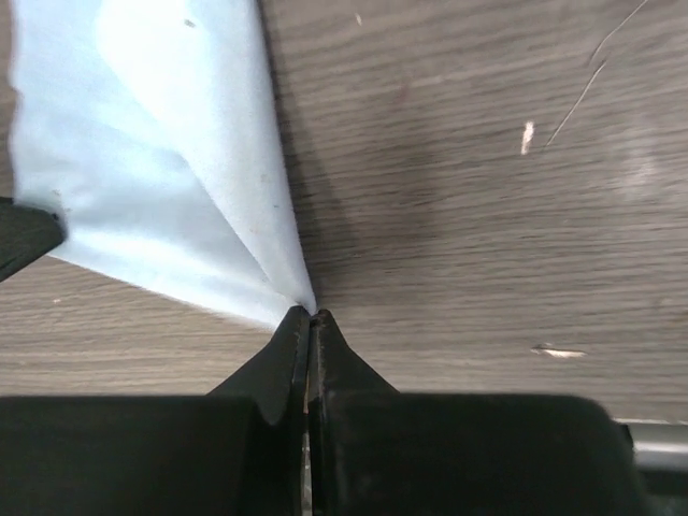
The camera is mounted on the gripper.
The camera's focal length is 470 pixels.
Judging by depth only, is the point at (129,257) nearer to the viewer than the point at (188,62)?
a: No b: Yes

a

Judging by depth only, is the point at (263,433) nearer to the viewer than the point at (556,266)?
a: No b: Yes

b

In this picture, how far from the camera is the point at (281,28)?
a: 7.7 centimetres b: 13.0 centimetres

b

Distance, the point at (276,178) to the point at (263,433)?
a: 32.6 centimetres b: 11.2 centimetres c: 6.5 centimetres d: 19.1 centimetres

b

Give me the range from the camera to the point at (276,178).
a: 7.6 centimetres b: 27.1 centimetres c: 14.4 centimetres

c

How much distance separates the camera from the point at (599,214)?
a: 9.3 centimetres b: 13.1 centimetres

b

